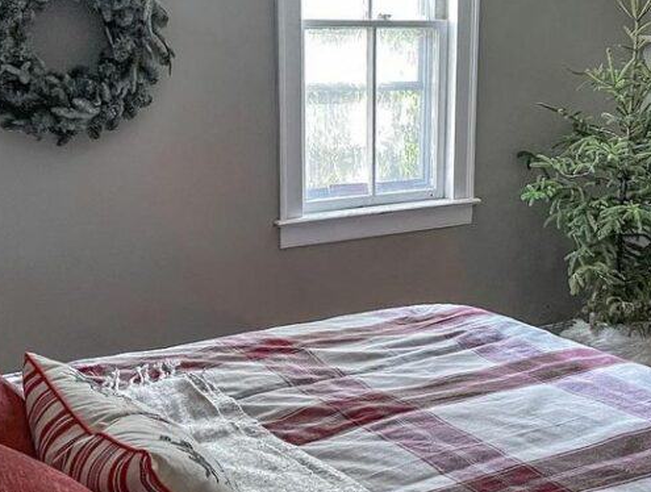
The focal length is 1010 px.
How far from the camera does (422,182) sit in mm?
3990

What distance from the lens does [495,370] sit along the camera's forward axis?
7.14 ft

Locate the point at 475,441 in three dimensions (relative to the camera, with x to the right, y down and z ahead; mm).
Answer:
(269, 350, 1796)

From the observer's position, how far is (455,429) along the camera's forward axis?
185cm

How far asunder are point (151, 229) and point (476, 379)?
159cm

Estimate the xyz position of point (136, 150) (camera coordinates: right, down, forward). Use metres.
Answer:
(-0.61, -0.31, 3.30)

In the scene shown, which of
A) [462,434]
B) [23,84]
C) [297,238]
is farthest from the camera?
[297,238]

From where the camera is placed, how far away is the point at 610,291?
3768 millimetres

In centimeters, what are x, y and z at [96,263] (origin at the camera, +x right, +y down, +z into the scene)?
(-74, 6, 331)

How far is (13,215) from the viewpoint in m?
3.16

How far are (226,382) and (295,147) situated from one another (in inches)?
64.6

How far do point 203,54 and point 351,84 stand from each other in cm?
62

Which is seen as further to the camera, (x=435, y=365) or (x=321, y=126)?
(x=321, y=126)

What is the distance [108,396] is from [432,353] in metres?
0.95

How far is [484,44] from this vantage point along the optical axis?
3.94m

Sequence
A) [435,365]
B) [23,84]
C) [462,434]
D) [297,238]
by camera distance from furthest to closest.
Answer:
[297,238] → [23,84] → [435,365] → [462,434]

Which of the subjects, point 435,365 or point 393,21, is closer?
point 435,365

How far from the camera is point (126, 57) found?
314 cm

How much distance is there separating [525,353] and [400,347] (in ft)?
0.94

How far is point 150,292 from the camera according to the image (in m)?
3.42

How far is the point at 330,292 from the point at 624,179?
1192 mm

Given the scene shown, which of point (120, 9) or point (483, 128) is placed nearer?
point (120, 9)

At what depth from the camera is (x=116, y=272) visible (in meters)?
3.35
